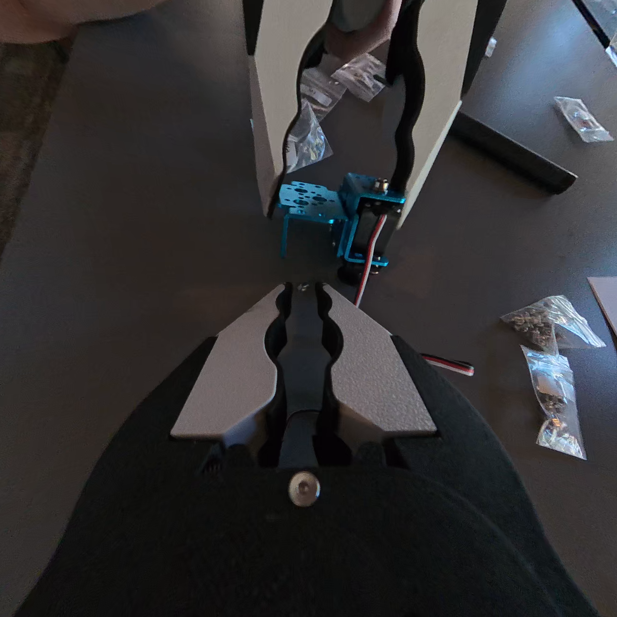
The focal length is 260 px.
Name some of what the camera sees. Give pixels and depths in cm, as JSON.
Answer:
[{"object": "small shiny screw", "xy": [303, 287], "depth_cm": 16.2}, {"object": "black servo", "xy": [370, 227], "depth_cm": 13.0}, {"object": "dark bar", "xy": [511, 153], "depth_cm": 21.9}]

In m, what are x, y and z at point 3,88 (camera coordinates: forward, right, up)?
(1.380, -1.627, 1.171)

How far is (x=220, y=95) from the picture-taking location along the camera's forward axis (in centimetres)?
20.6

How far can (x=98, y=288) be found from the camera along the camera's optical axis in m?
0.144

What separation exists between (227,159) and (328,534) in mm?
213

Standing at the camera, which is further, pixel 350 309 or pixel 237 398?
pixel 350 309

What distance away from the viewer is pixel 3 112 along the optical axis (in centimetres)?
133.4

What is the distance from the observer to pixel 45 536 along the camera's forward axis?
0.108 m

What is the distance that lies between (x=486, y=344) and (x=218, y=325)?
16.9 cm

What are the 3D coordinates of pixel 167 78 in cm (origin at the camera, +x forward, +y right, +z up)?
(20.3, -11.1, 18.1)

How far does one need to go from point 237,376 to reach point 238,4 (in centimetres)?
35.8

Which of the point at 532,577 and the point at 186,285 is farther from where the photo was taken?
the point at 186,285

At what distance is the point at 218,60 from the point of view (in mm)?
219

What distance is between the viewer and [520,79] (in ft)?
0.914

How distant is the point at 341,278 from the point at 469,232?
0.116m

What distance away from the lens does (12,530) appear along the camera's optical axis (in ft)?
0.350

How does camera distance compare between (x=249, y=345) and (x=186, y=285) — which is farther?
(x=186, y=285)

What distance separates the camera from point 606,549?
0.138 meters
